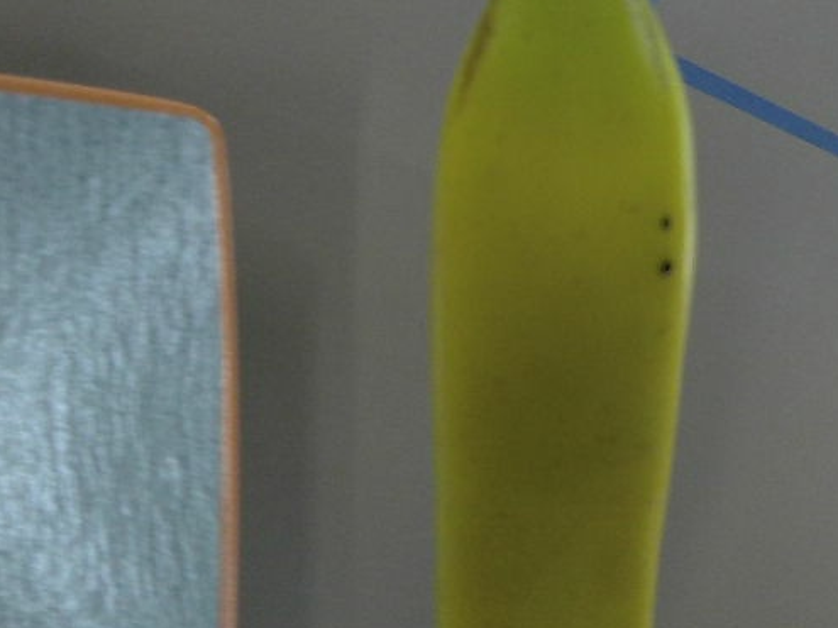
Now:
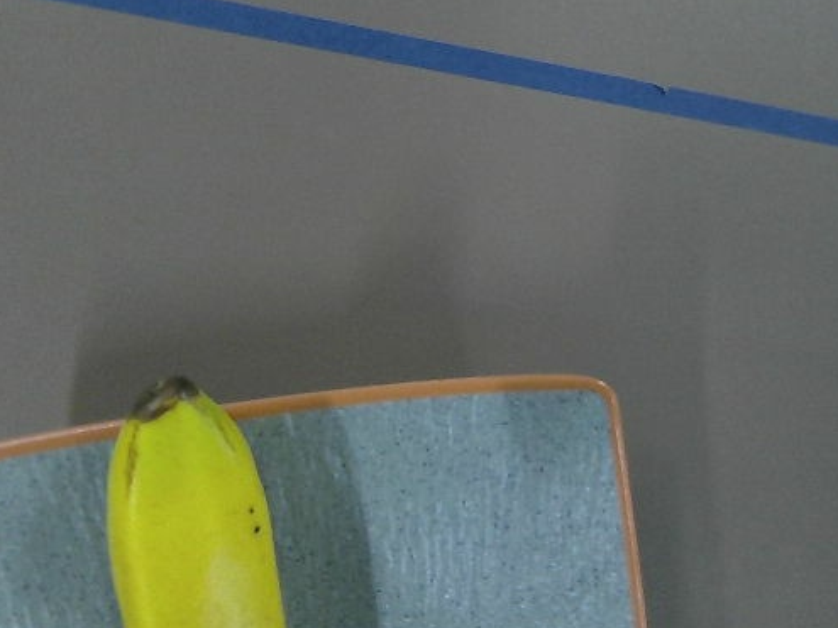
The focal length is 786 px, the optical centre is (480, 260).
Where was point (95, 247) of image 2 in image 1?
out of view
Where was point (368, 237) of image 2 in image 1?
out of view
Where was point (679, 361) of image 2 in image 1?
[335, 170]
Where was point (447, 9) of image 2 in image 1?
out of view
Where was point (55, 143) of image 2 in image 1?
out of view
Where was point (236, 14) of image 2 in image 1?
out of view
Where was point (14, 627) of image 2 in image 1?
out of view
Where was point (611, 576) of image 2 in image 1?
[197, 319]
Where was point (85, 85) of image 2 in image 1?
out of view
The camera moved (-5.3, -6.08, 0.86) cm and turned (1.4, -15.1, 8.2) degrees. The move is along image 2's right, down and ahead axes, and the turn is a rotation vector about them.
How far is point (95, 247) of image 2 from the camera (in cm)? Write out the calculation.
Same point in image 1: out of view, so can't triangulate
Depth: about 25.2 cm
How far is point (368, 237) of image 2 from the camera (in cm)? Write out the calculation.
Same point in image 1: out of view, so can't triangulate
Depth: about 26.8 cm
